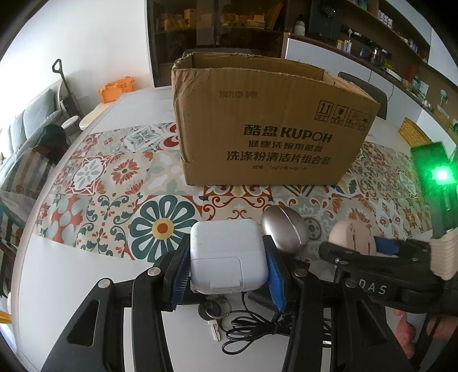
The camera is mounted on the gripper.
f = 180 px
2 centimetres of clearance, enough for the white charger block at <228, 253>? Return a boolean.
False

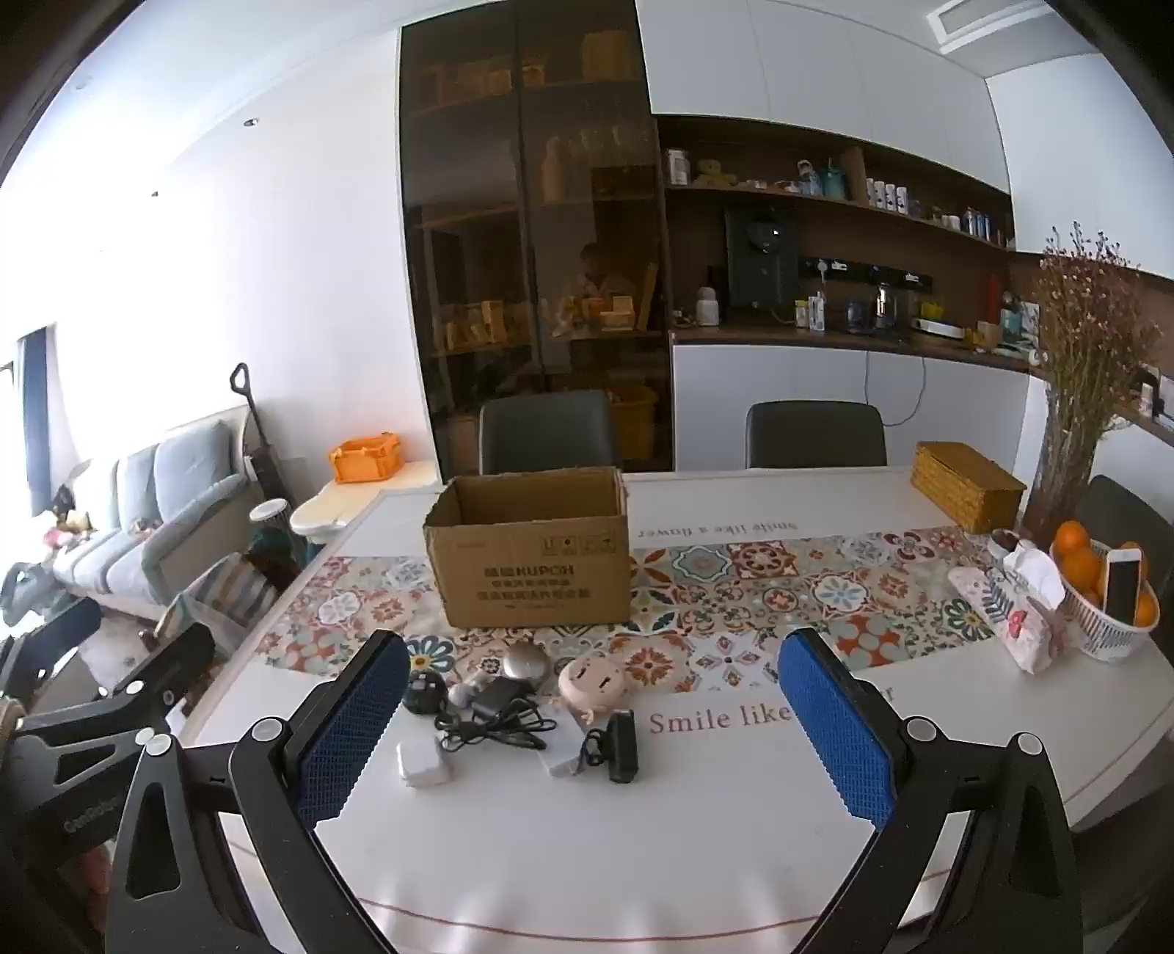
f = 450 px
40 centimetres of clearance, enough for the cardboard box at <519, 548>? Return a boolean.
True

